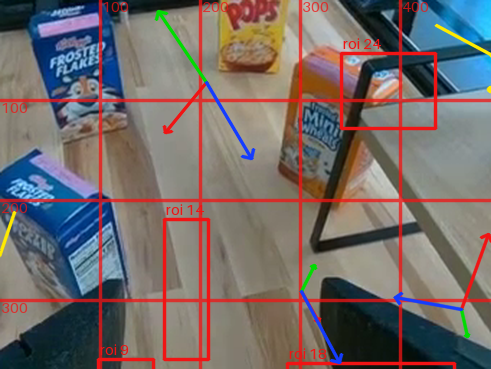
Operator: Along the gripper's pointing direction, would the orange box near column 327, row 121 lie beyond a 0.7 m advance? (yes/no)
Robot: No
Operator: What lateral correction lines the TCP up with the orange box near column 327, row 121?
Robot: Something like 0.10 m to the right.
